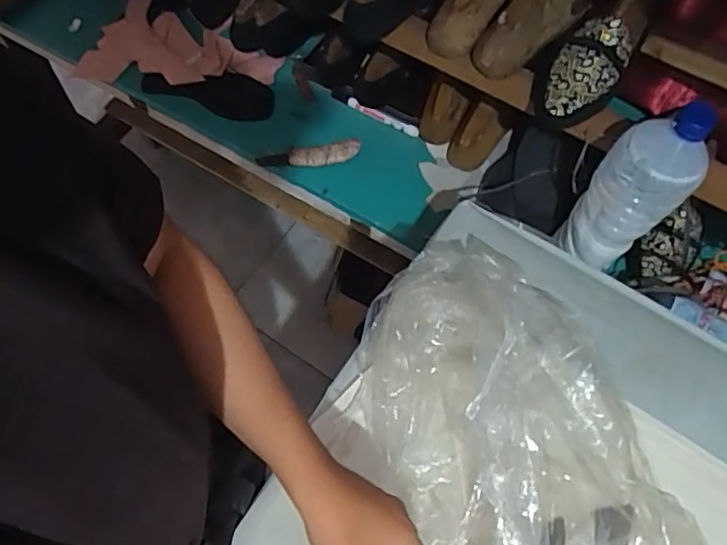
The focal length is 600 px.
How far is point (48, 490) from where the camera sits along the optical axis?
0.680 feet

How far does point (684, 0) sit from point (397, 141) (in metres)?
0.390

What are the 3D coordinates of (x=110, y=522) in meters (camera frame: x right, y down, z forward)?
(-0.098, 0.097, 0.228)

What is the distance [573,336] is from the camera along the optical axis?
22.61 inches

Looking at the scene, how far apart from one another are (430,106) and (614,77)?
256 mm

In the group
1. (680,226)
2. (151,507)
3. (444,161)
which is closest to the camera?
(151,507)

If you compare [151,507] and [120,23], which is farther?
[120,23]

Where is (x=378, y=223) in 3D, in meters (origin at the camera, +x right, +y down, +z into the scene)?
(0.021, -0.068, 0.827)

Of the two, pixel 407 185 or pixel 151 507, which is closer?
pixel 151 507

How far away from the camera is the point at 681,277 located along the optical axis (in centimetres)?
77.5

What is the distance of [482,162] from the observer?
2.854 ft

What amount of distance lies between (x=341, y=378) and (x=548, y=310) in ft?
0.699

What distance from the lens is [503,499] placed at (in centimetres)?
45.1

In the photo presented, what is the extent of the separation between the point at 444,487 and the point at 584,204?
349 millimetres

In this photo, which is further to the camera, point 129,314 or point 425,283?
point 425,283

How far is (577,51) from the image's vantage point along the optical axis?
64.0 cm

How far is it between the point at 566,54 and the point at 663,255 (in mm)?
311

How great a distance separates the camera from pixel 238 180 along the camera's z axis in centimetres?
128.8

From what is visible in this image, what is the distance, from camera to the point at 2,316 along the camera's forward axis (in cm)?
20.2

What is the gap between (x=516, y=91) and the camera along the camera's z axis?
695mm

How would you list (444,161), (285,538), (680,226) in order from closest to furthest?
(285,538), (680,226), (444,161)

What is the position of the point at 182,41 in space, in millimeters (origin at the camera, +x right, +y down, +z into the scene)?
(-280, -357, 916)

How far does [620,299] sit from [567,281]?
6.2 centimetres
